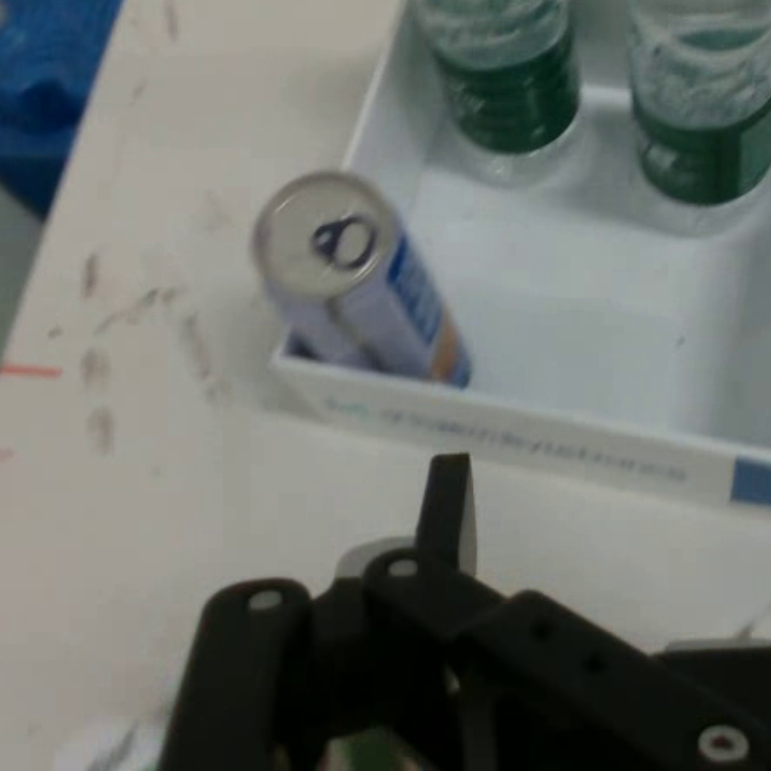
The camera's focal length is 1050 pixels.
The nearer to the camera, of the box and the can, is the can.
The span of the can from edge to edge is 0.053 m.
